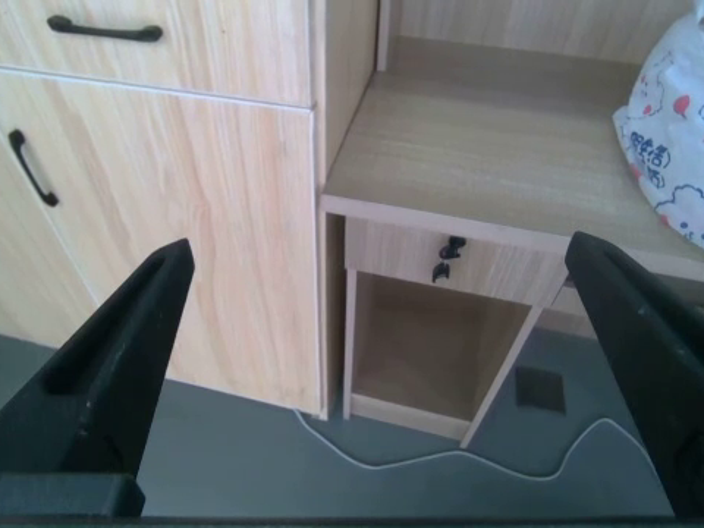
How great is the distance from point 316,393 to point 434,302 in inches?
15.67

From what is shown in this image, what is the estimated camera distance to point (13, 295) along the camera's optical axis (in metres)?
1.083

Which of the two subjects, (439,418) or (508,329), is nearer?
(508,329)

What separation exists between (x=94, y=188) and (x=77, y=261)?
0.248 metres

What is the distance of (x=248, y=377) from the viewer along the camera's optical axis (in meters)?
1.066

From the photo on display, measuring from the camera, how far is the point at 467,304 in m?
1.235

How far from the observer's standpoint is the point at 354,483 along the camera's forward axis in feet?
3.554

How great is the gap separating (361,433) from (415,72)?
2.665ft

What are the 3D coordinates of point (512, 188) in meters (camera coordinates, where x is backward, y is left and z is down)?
(-0.623, -0.205, -0.095)

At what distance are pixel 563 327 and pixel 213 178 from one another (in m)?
1.042

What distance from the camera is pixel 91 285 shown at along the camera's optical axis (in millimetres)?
952

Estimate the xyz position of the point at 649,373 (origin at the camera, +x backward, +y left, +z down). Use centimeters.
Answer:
(-9.6, -5.9, 2.2)

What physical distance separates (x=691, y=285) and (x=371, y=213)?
0.408m

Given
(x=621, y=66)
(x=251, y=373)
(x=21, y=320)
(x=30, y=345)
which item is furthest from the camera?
(x=30, y=345)

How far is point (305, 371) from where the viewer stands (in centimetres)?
98.0

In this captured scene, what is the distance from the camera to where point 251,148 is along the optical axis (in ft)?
1.938

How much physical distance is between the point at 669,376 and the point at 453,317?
1147 mm

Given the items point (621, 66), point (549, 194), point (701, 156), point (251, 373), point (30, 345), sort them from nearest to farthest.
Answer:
point (701, 156)
point (549, 194)
point (621, 66)
point (251, 373)
point (30, 345)

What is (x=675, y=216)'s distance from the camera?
57.1cm

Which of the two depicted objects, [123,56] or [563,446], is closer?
[123,56]

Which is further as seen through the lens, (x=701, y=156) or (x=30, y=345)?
(x=30, y=345)

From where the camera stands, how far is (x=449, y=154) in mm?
664

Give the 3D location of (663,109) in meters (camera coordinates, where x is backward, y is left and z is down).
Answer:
(-0.595, -0.376, -0.186)
